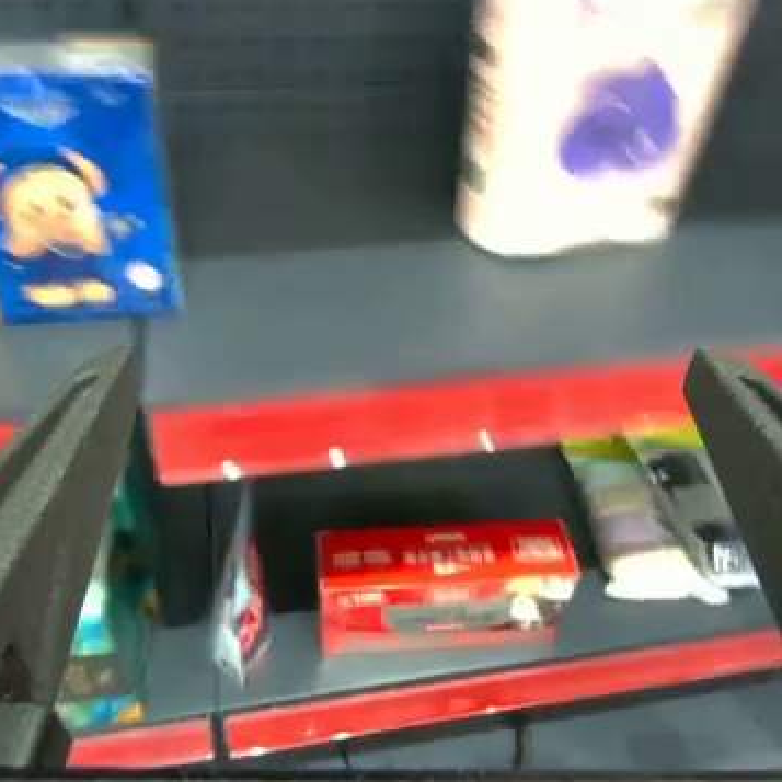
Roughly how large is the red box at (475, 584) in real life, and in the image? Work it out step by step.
True size: about 24.0 cm
Edge pixels: (321, 592), (577, 579)
Size in the image = sqrt((577 - 321)^2 + (592 - 579)^2) = 256 px
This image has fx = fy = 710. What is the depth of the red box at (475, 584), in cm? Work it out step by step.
Depth = focal length * true size / size in the image = 710 * 24.0 / 256 = 66.6 cm
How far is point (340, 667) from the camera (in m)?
0.722
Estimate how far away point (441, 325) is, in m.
0.444
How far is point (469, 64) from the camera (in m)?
0.603
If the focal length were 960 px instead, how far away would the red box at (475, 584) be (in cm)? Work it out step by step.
Depth = focal length * true size / size in the image = 960 * 24.0 / 256 = 90.0 cm
